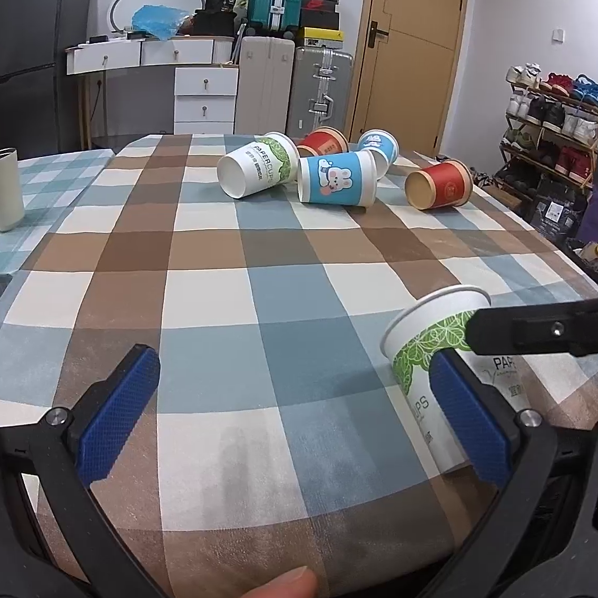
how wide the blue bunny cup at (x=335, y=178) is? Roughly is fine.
0.06 m.
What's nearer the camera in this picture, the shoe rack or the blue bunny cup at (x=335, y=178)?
The blue bunny cup.
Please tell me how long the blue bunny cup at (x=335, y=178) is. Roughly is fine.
0.09 m.
